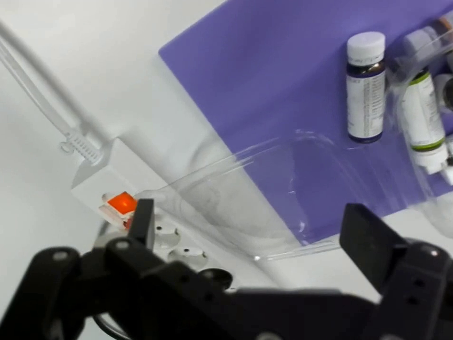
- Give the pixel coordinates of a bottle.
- (365, 91)
